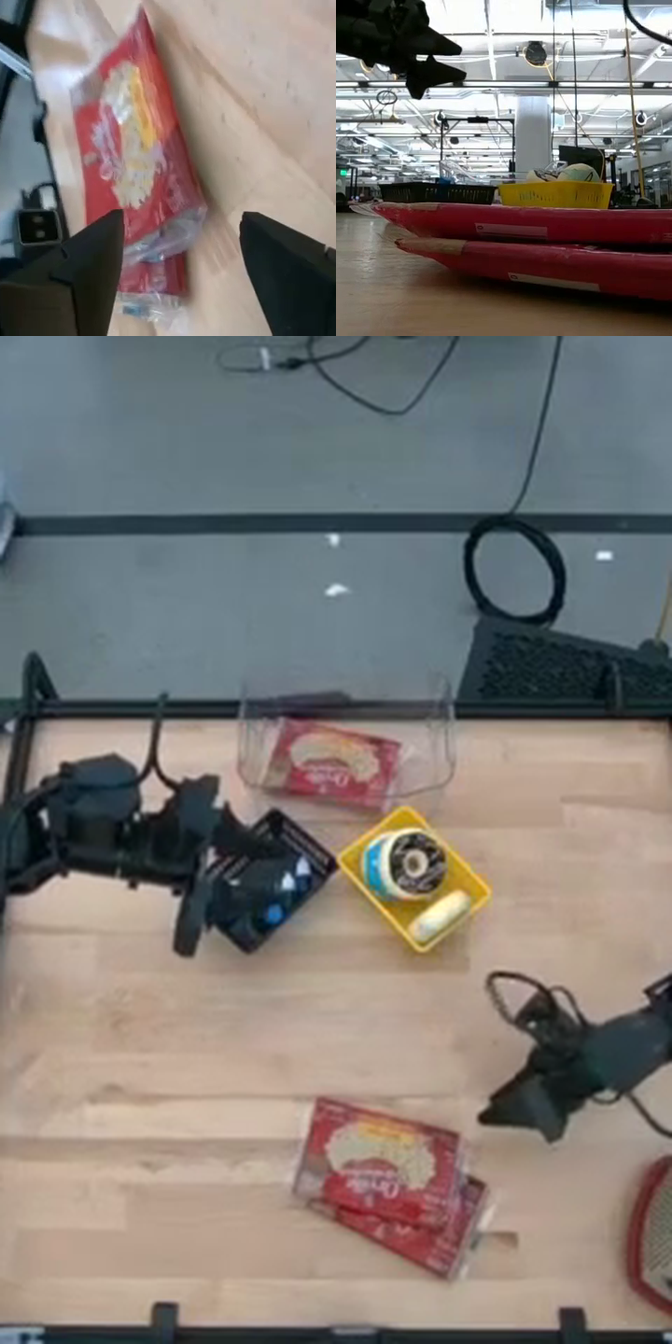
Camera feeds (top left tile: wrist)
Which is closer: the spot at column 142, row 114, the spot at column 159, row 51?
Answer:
spot at column 142, row 114
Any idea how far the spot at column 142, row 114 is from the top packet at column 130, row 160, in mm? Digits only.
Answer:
31
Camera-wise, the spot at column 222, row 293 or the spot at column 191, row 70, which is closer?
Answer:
spot at column 222, row 293
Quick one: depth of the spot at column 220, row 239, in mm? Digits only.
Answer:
178
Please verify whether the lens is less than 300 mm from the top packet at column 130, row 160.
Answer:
yep
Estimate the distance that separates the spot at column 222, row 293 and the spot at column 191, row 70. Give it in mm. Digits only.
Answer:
145
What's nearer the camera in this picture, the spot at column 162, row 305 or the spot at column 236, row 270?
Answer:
spot at column 236, row 270
